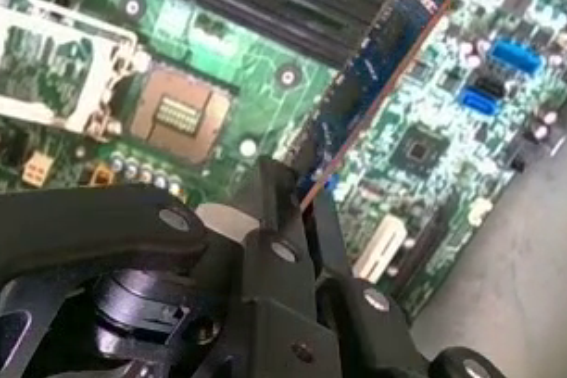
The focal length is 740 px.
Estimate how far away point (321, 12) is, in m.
0.312
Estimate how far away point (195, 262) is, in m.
0.113
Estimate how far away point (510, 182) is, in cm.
35.5
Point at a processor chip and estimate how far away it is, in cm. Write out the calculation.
Pixel: (180, 112)
Opposite edges: (139, 96), (219, 130)
Size in pixels = sqrt((219 - 139)^2 + (130 - 96)^2) = 87 px
Actual size: about 4.0 cm
Distance from the camera = focal length * actual size / size in pixels = 740 * 4.0 / 87 = 34.0 cm
